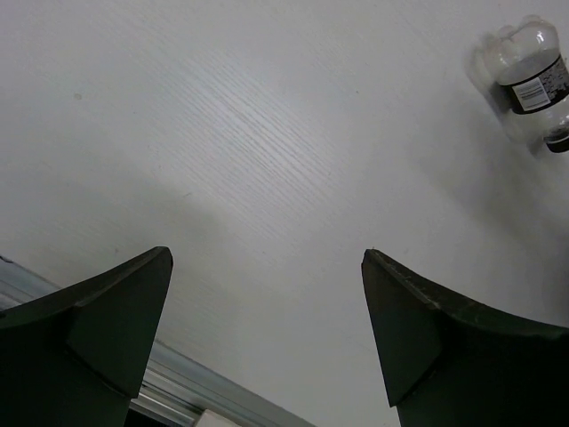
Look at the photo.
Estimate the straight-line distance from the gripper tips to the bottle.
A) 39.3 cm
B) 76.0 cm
A

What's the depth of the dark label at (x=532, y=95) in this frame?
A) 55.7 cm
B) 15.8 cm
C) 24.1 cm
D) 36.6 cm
D

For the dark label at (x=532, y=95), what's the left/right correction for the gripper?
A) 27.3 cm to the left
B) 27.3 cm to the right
B

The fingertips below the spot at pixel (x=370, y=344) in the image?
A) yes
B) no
B

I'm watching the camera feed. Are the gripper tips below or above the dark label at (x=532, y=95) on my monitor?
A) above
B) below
B

